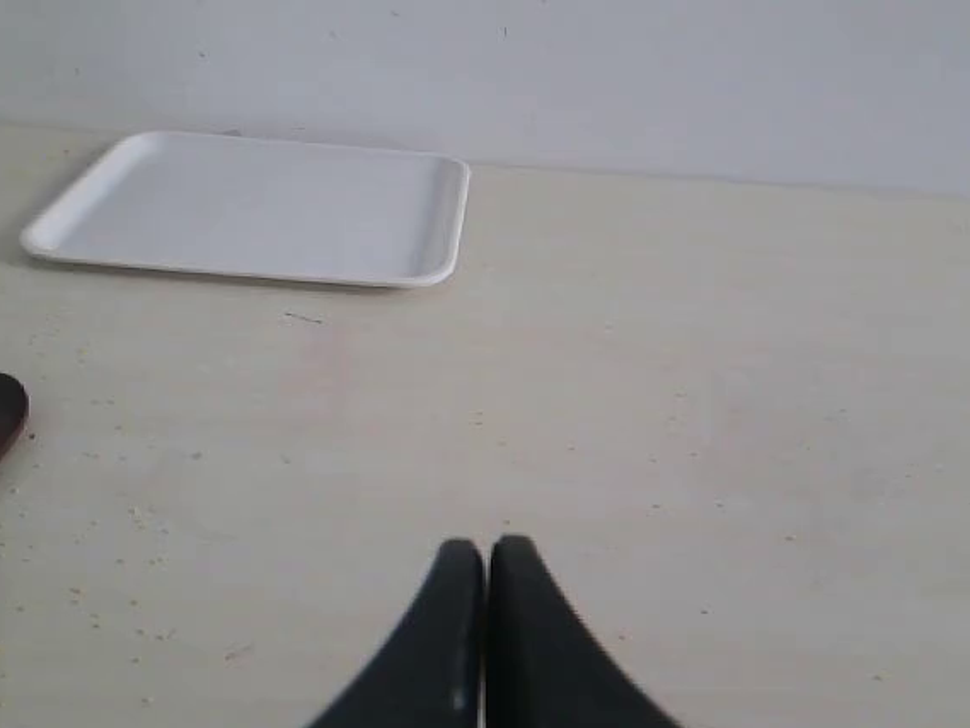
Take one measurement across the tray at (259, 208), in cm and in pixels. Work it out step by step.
Real size ≈ 26.2 cm
Edges: (62, 192), (461, 226)
Size in the image = √((461 − 62)² + (226 − 192)²) = 400 px
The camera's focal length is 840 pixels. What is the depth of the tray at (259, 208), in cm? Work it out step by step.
Depth = focal length × real size / size in the image = 840 × 26.2 / 400 = 55.0 cm
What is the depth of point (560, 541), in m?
0.352
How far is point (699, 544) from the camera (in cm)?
35.6
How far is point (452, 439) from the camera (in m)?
0.399
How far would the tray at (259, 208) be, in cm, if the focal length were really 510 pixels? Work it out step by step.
Depth = focal length × real size / size in the image = 510 × 26.2 / 400 = 33.4 cm
